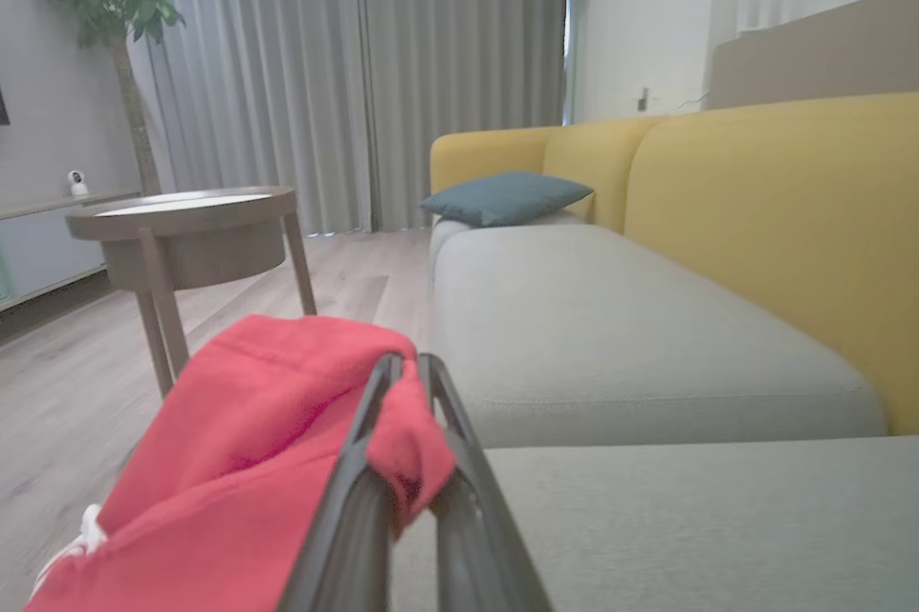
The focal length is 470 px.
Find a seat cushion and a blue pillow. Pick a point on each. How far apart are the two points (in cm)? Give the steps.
Seat cushion: at (601, 349), depth ~ 64.4 cm
Blue pillow: at (508, 199), depth ~ 164.6 cm
Offset across the image ~ 49.2 cm
Depth offset = 164.6 - 64.4 = 100.2 cm
Straight-line distance = sqrt(offset across the image**2 + depth offset**2) = sqrt(49.2**2 + 100.2**2) = 111.6 cm
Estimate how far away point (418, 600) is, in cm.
29.0
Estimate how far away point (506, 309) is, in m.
0.811
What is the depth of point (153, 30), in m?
2.679
